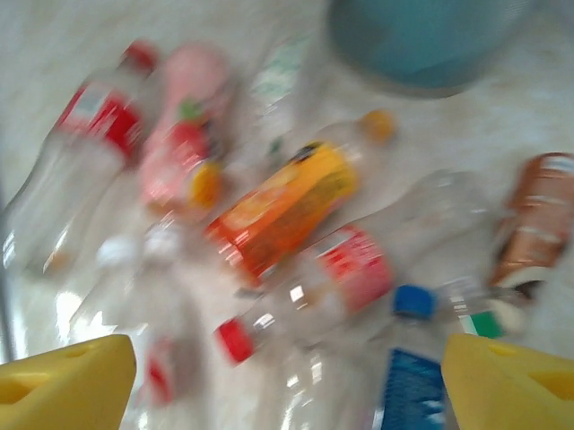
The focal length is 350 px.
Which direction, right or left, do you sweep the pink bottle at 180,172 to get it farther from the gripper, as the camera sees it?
left

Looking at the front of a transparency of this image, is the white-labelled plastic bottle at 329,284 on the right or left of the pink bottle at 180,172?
right

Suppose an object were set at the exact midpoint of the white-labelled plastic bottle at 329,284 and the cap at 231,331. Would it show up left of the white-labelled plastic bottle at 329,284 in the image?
yes

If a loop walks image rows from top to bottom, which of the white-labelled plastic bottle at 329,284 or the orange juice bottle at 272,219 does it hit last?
the white-labelled plastic bottle

